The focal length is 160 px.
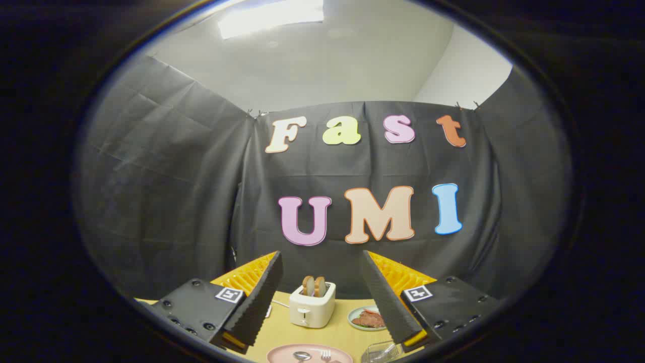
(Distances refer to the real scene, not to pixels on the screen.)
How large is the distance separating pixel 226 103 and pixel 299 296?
54.99 inches

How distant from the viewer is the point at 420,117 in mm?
791

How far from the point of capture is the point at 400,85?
66.14 inches

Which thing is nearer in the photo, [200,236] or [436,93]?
[200,236]

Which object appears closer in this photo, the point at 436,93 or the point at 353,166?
the point at 353,166

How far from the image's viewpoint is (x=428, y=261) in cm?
62.2

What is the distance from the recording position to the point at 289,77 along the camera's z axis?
5.233ft

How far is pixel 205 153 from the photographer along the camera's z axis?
2.506 ft

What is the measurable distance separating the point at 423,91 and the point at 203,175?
8.712 ft

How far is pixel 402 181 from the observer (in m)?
0.748

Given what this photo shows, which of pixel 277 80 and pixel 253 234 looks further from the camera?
pixel 277 80

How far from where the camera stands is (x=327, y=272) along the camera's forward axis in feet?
2.380

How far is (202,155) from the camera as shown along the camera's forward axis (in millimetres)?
750

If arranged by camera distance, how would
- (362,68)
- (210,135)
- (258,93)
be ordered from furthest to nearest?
(258,93) → (362,68) → (210,135)

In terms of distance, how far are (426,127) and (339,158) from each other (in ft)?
1.838

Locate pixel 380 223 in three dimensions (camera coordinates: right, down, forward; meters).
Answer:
(0.257, 0.189, 0.731)

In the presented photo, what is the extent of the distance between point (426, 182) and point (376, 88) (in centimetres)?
189.7

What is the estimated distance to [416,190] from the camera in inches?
28.38

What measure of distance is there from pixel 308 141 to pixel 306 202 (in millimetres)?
400

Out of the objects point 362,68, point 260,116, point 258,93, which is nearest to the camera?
point 260,116

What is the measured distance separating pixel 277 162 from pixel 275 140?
7.21 inches

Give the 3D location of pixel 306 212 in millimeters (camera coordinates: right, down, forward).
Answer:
(-101, 139, 821)

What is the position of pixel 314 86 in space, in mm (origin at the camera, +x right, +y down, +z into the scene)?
(-157, -1537, 1785)
